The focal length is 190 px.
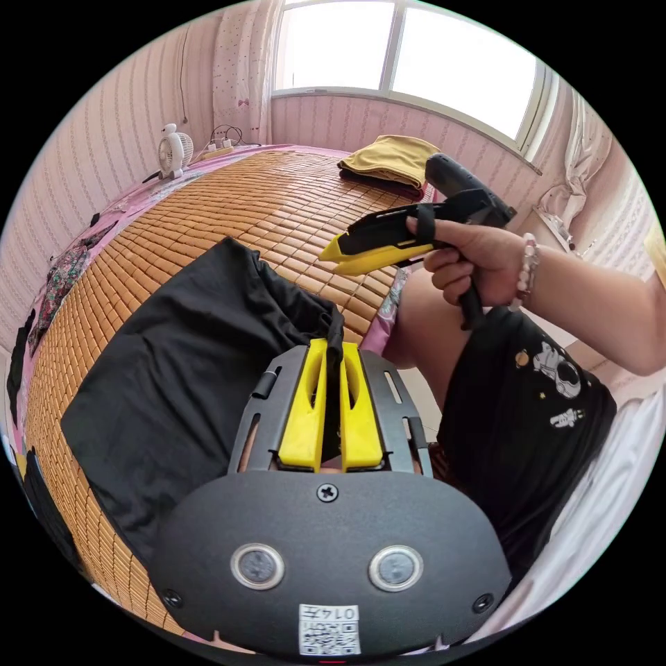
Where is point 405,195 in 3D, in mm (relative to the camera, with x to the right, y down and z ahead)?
(188, -390, 425)

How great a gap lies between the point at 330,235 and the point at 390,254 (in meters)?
0.194

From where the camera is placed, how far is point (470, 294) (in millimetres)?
161

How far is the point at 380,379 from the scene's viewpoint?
0.301ft

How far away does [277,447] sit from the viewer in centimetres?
6.1

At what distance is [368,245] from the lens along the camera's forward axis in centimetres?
16.1

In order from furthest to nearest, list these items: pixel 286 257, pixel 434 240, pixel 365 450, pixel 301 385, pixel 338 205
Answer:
pixel 338 205, pixel 286 257, pixel 434 240, pixel 301 385, pixel 365 450

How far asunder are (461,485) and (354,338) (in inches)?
9.55

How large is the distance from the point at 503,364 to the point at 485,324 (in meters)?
0.050

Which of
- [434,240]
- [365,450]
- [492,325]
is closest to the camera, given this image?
[365,450]

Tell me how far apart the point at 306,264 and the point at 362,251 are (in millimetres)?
130

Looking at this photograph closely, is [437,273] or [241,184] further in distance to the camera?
[241,184]

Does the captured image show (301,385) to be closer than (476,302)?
Yes

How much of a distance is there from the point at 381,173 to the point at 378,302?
1.296 feet

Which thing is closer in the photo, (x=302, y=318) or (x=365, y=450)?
(x=365, y=450)

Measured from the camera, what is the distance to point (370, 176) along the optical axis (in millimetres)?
413

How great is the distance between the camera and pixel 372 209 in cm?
37.9

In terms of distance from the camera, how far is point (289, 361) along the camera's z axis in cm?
9.8

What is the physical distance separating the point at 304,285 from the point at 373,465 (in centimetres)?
23.3

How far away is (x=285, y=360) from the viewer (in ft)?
0.326

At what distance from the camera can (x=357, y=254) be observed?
0.548 ft

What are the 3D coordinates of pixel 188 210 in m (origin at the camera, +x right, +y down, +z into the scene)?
(-0.390, -0.339, 0.355)

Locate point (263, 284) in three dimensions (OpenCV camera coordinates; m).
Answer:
(-0.082, -0.062, 0.207)
